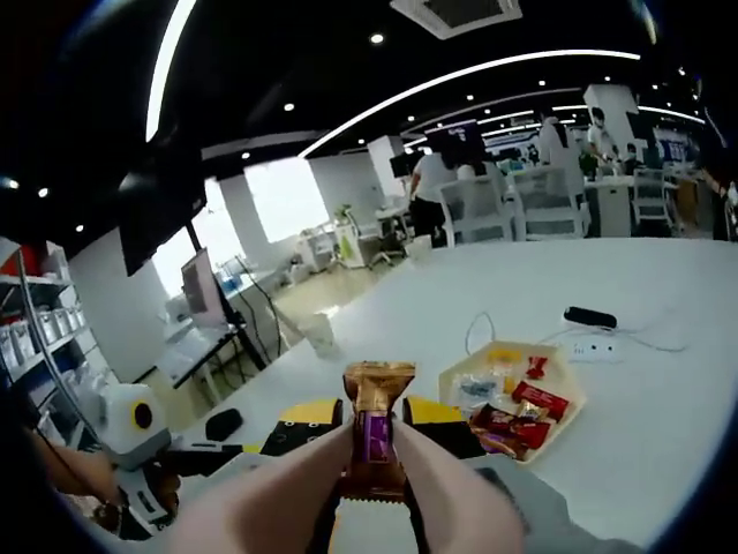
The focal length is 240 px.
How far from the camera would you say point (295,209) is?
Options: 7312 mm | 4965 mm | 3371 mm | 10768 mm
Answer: 4965 mm
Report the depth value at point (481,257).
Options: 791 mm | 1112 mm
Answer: 791 mm
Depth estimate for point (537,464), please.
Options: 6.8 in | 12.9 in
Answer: 6.8 in
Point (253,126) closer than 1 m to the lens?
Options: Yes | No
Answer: No
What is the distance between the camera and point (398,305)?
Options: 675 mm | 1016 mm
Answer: 675 mm
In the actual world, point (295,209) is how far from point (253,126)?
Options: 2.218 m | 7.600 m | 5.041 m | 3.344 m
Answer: 2.218 m
